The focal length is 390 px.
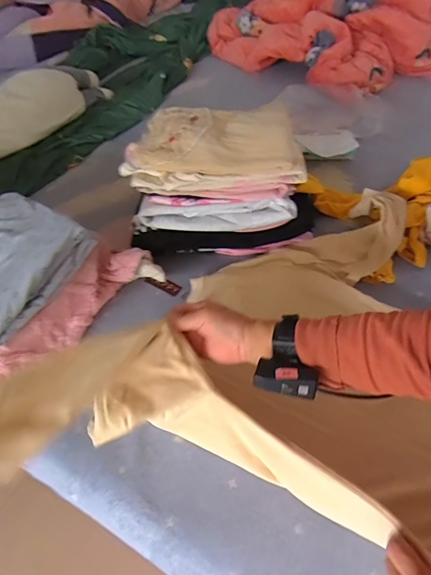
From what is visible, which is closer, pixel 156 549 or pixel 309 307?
pixel 156 549

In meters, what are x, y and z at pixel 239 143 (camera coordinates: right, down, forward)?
(0.043, -0.264, 0.713)

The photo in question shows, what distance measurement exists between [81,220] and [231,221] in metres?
0.425

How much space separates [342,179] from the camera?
0.961 meters

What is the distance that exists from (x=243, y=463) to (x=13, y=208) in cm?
59.3

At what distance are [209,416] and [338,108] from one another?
108.8 centimetres

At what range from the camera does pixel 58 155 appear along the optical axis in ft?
3.499

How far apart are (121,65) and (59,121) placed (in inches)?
19.93

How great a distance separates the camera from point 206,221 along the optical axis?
75.6 centimetres

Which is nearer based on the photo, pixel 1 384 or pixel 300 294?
pixel 1 384

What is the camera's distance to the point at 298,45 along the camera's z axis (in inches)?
49.84

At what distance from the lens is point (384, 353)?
1.325 feet

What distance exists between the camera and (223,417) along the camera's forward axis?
49.8cm

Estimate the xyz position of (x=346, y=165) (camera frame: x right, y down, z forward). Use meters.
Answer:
(0.337, -0.314, 1.001)

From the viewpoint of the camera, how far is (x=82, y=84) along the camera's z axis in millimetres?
1182

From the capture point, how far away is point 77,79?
3.834 feet

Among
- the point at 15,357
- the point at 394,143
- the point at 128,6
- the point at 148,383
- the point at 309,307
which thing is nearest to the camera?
the point at 148,383

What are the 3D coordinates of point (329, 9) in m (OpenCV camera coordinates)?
(0.413, -1.002, 1.405)

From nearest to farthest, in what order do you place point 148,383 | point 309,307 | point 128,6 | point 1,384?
point 1,384, point 148,383, point 309,307, point 128,6

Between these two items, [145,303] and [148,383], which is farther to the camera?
[145,303]

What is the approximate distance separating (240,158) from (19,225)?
1.329 feet

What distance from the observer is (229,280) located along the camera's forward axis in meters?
0.713

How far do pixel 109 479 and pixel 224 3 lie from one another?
1.908 m
